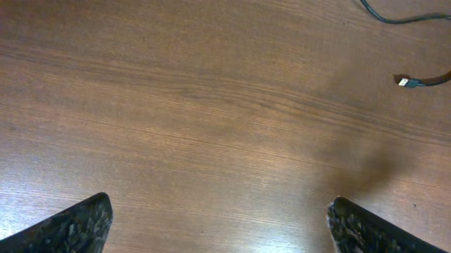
- How far would my fingertips travel in a straight line to get to the connector? Answer in m.
= 0.444
